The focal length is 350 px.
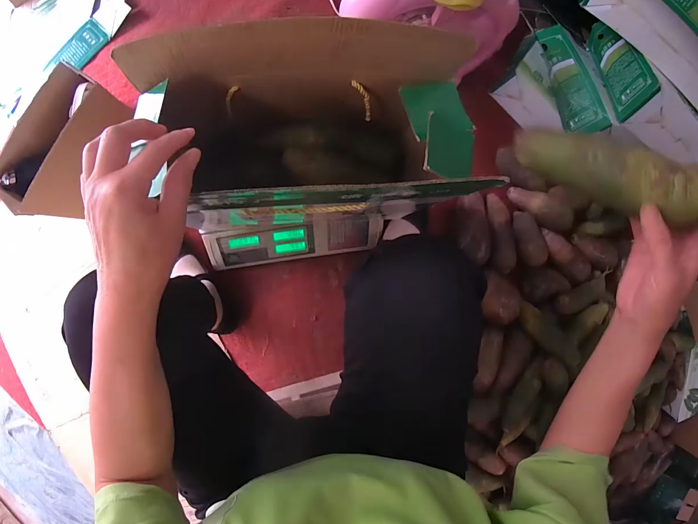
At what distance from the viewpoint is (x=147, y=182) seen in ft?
0.61

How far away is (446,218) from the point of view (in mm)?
692

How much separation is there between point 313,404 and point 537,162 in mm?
458

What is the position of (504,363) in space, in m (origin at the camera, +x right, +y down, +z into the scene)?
(0.344, 0.214, 0.697)

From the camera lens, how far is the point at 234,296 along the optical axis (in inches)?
26.82

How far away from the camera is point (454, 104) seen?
0.34 metres

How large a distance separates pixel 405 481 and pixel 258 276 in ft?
1.66

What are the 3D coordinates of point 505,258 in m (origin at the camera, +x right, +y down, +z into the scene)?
(0.328, -0.012, 0.685)

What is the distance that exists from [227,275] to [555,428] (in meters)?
0.62

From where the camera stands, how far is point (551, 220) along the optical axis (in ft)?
2.28

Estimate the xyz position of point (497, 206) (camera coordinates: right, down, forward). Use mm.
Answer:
(315, -121, 696)

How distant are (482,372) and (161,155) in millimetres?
714

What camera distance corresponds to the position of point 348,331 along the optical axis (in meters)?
0.35

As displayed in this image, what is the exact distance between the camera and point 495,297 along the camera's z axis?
66.9cm

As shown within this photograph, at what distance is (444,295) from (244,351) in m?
0.51

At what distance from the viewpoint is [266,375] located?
0.69m

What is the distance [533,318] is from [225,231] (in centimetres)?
65.7

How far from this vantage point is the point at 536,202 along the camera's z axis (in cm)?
69.7
